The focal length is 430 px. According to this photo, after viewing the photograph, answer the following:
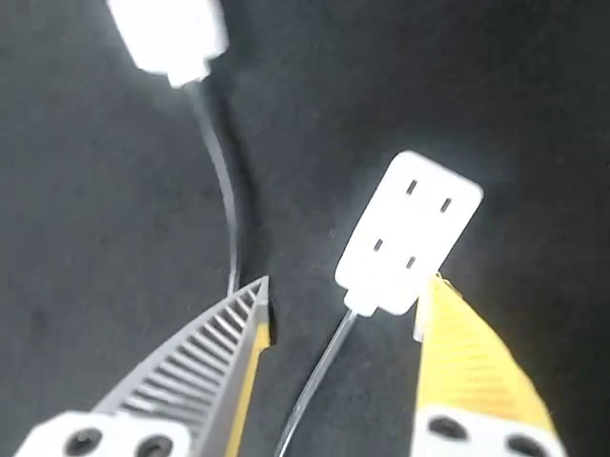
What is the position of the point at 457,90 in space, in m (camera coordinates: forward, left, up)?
(0.154, -0.057, 0.047)

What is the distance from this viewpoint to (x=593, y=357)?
159mm

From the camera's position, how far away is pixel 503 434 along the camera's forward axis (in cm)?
7.0

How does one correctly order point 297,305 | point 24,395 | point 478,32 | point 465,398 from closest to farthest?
point 465,398
point 478,32
point 297,305
point 24,395

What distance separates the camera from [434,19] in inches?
5.96

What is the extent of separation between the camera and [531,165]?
0.503ft

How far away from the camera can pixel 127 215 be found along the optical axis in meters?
0.18

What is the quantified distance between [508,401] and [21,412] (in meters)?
0.22

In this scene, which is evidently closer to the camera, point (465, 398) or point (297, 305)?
point (465, 398)

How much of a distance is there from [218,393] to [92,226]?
0.13m

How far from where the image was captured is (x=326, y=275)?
0.17 metres

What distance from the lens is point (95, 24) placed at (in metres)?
0.17

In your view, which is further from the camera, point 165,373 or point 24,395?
point 24,395

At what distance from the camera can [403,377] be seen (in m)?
0.17

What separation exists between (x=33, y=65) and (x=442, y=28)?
161 millimetres

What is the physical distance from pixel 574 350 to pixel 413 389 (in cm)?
6.0

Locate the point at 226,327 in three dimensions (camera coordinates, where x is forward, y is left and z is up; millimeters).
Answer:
(104, 16, -25)

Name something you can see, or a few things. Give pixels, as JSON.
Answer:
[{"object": "outlet socket", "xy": [411, 232]}]
